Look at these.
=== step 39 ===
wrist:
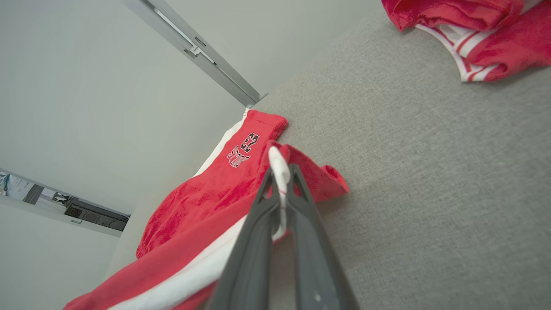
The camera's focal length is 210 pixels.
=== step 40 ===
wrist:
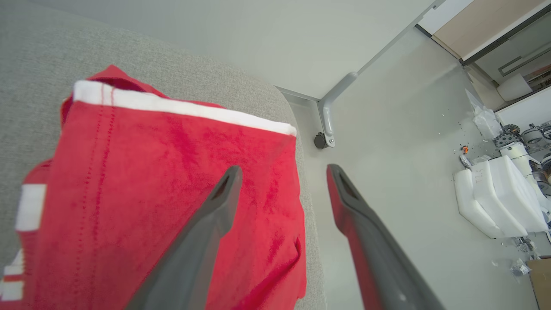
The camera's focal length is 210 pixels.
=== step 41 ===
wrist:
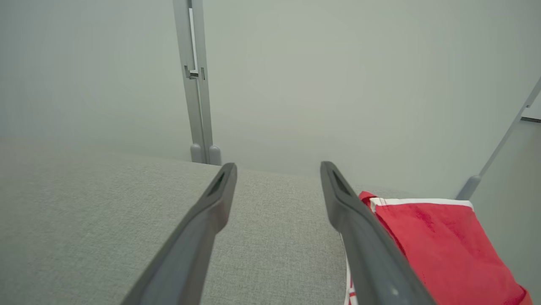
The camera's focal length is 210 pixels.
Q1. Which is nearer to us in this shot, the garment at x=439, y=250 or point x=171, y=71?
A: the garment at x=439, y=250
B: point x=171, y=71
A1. A

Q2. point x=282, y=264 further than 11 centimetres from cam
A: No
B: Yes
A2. B

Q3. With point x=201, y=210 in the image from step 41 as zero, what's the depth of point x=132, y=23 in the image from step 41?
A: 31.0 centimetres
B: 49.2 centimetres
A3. B

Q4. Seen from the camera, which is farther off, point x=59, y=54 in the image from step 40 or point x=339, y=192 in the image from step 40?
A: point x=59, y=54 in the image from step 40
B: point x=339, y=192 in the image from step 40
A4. A

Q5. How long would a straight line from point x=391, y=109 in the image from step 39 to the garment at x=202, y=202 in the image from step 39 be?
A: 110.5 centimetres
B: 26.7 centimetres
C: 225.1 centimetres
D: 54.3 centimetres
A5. B

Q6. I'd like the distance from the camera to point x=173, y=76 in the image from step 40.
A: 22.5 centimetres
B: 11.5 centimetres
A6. A

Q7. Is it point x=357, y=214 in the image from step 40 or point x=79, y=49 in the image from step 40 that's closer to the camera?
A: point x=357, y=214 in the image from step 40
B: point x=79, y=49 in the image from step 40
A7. A

